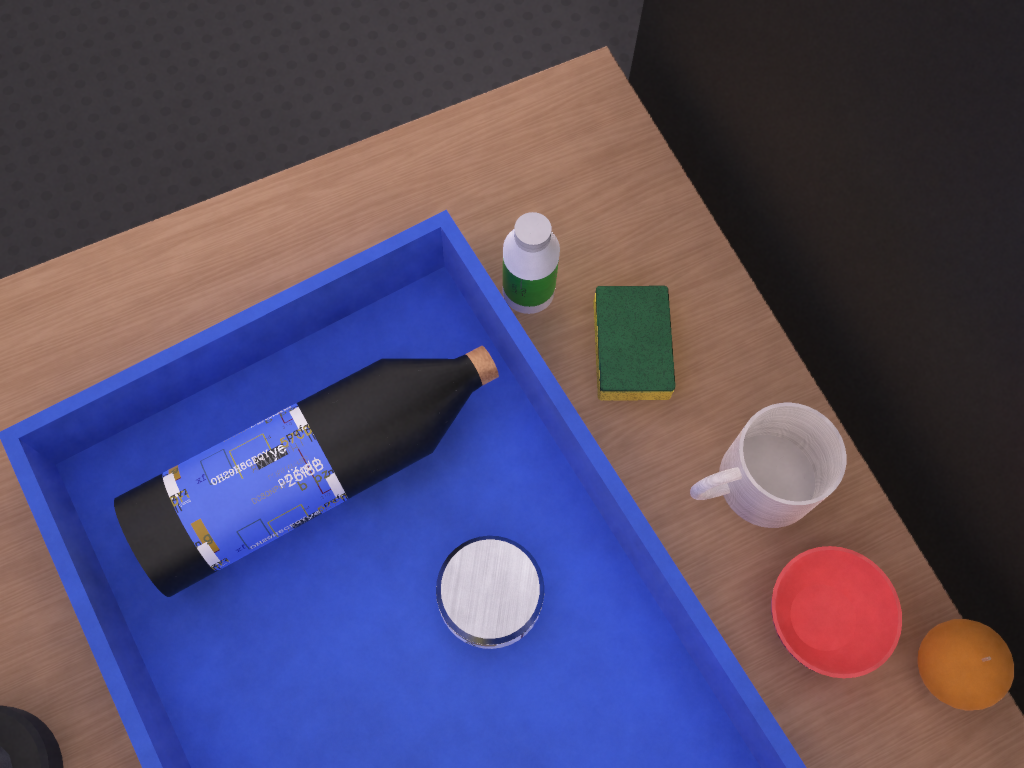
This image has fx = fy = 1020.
50 centimeters — is the spot at pixel [338, 390] closer than that to the camera?

no

Camera-to-can @ [490, 591] range in cm?

79.2

Report the depth value at the bowl @ [836, 612]. [cm]

82.5

